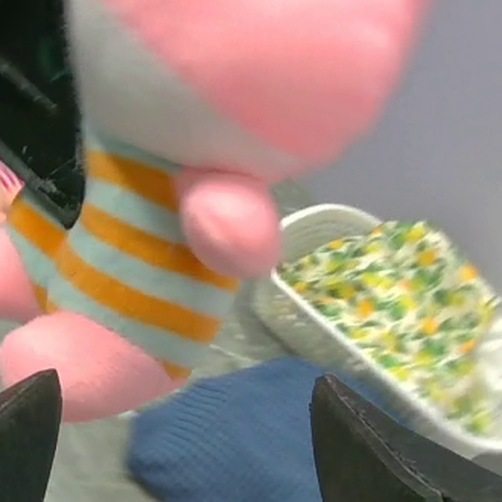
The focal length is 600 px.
Input: Are the gripper and the pink-hatted doll at (x=230, y=67) aligned to within 4cm?
Output: Nope.
Input: can u tell if the blue cloth at (x=224, y=452) is left or right of gripper
Tell me briefly.
Output: Going by the photo, right.
Input: Ignoring left-right and up-down, how far ahead of the fingers along the tool axis is the blue cloth at (x=224, y=452)? A rough figure will do. Tell me briefly.
Output: 16cm along the approach axis.
Input: How far does the hand have to reach forward to get level with the pink-hatted doll at (x=230, y=67)? A rough figure will do. Answer in a sentence.
Output: I'd say 5cm.
